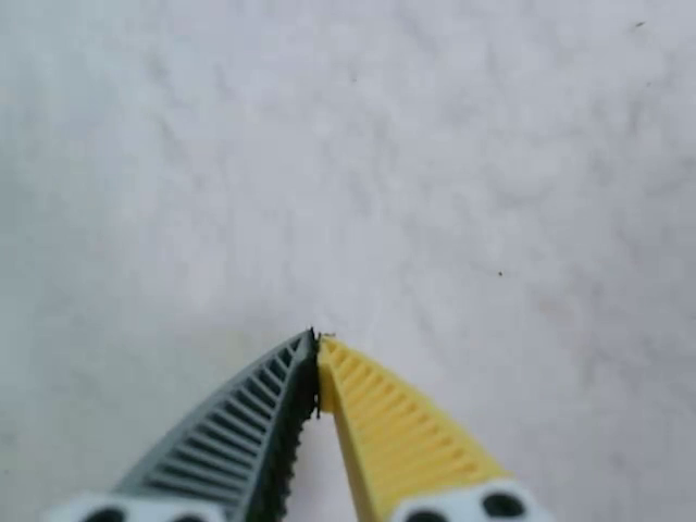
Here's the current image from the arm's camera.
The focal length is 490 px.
Prompt: Depth to the spot at pixel (71, 365), please.
Response: 14.6 centimetres

Prompt: Work out how far the spot at pixel (215, 21) is from the spot at pixel (58, 340).
Response: 11.6 centimetres

Prompt: What is the Euclidean distance between the spot at pixel (71, 365) and the spot at pixel (194, 270)?
Response: 4.5 centimetres

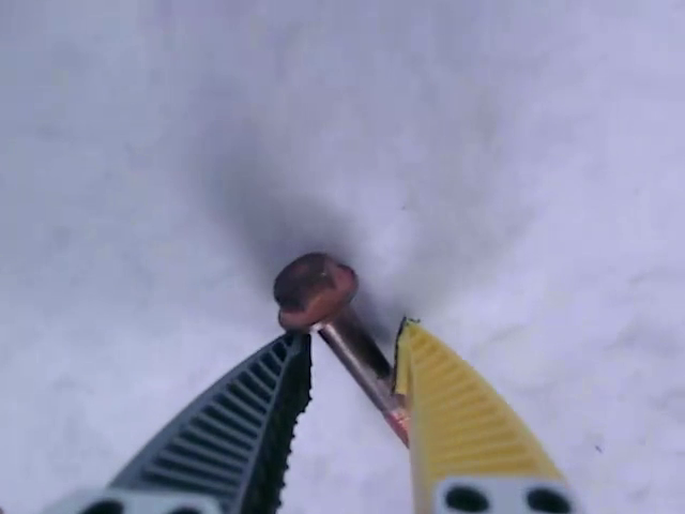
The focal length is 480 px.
Prompt: Depth to the spot at pixel (262, 394), please.
Response: 9.9 centimetres

Prompt: Work out how far the spot at pixel (145, 90) is from the spot at pixel (192, 299).
Response: 5.4 centimetres

Prompt: What is the Euclidean distance between the spot at pixel (143, 124) and the spot at pixel (155, 395)?
Response: 8.1 centimetres

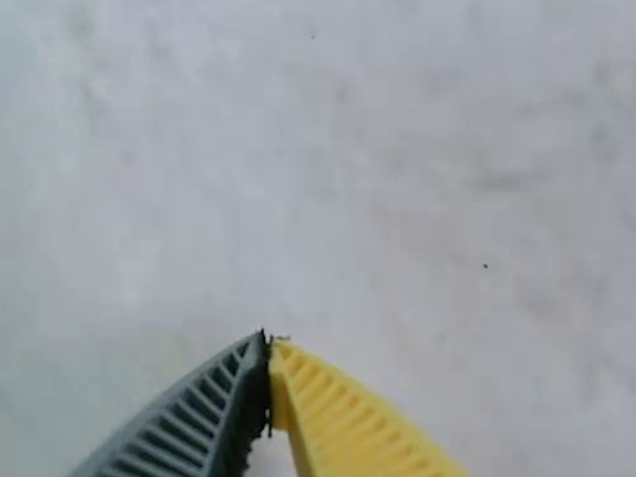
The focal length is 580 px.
Prompt: Depth to the spot at pixel (58, 82), please.
Response: 16.2 centimetres

Prompt: Work out how far the spot at pixel (449, 295) is from the spot at pixel (17, 7).
Response: 14.6 centimetres

Prompt: What is the Euclidean distance between the spot at pixel (178, 293) and the spot at pixel (58, 82)?
Response: 7.0 centimetres

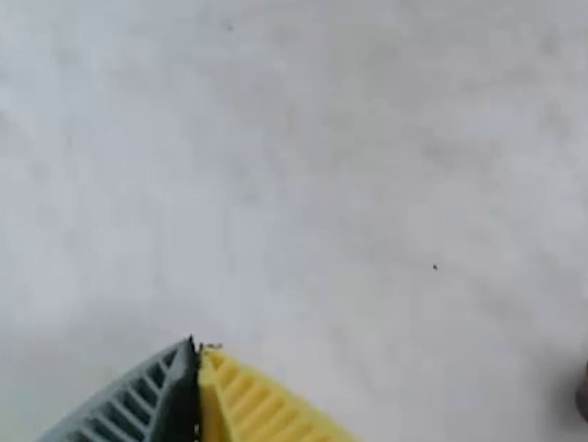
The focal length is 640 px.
Prompt: Depth to the spot at pixel (70, 252), please.
Response: 15.1 centimetres

Prompt: Work out how far the spot at pixel (70, 252) is from the spot at pixel (467, 320).
Response: 9.4 centimetres

Prompt: What is the Euclidean distance between the spot at pixel (98, 361) and the spot at pixel (574, 78)?
Response: 13.1 centimetres

